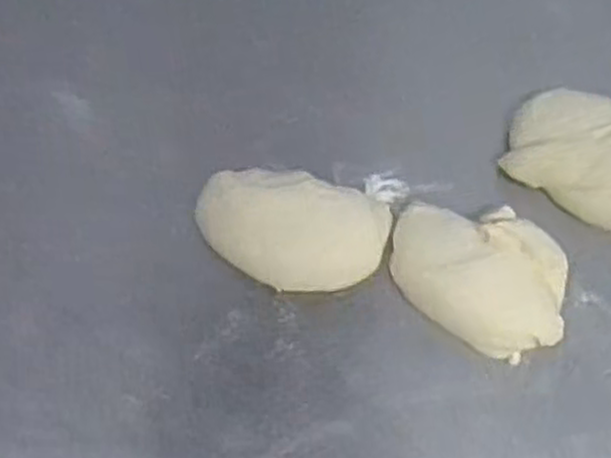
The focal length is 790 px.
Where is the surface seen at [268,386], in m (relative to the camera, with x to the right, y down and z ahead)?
(-0.025, 0.108, 0.537)

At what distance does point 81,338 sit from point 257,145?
8.04 inches

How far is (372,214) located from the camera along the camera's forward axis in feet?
1.831

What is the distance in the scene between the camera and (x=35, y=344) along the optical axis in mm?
561

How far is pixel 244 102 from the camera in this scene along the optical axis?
0.648 metres

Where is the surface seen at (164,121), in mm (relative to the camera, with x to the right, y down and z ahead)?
(-114, -87, 631)

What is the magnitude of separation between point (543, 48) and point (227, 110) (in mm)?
265

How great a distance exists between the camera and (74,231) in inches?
23.30

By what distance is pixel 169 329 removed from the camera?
1.831 ft

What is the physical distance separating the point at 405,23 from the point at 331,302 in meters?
0.262

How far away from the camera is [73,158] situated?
0.611m

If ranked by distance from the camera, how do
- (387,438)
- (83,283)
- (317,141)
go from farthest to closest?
(317,141) → (83,283) → (387,438)

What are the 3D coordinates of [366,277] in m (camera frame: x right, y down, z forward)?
(0.042, 0.034, 0.549)

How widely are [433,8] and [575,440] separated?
36.6cm

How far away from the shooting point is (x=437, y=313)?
0.531 metres

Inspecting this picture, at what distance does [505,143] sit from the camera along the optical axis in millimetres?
616

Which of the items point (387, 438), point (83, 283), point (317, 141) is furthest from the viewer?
point (317, 141)

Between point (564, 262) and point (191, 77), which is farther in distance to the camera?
point (191, 77)

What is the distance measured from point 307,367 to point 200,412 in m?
0.079

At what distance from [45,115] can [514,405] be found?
41.5cm

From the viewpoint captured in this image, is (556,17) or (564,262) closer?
(564,262)

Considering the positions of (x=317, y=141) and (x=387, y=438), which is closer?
(x=387, y=438)

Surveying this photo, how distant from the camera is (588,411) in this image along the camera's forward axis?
52.7 centimetres
